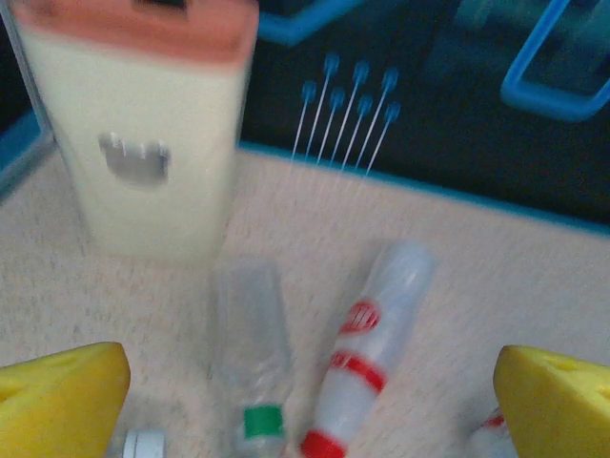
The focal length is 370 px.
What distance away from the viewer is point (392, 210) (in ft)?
1.57

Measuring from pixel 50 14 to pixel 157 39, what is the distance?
58mm

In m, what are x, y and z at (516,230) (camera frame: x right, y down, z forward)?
(0.294, 0.003, 0.513)

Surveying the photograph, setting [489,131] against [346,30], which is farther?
[489,131]

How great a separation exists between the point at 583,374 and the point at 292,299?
0.961ft

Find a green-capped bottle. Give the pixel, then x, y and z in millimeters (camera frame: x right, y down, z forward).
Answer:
[250, 348], at (-46, 101, 311)

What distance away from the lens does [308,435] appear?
10.27 inches

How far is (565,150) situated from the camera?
0.49 metres

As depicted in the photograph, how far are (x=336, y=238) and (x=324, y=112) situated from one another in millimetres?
174

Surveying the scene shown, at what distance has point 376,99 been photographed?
0.47 m

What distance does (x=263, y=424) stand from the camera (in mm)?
232

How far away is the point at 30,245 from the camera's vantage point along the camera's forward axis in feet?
1.08

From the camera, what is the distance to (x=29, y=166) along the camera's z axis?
15.27 inches

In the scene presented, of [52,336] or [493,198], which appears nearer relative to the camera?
[52,336]

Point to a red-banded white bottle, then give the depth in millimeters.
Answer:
(370,353), 286 millimeters

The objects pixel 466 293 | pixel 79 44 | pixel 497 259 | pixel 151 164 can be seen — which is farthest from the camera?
pixel 497 259

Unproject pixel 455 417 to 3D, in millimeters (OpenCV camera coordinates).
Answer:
(127, 160, 311)

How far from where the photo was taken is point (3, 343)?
271 mm

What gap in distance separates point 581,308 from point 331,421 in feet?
1.18
